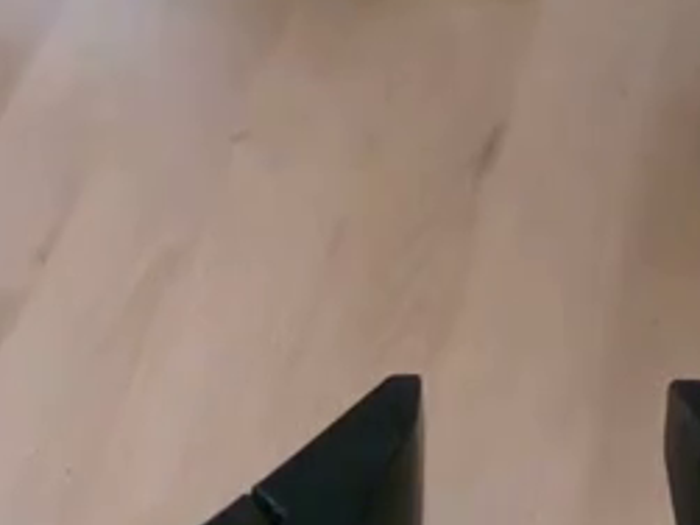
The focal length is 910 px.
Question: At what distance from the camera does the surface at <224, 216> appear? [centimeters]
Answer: The surface at <224, 216> sits about 31 centimeters away.

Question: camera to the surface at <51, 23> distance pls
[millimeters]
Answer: Estimated at 372 millimeters.

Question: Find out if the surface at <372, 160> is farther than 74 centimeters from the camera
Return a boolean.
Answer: false

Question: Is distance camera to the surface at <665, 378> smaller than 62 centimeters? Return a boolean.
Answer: true

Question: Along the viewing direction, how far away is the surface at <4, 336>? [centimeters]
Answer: It's roughly 30 centimeters from the lens.

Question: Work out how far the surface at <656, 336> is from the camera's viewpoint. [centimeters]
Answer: Maybe 25 centimeters.

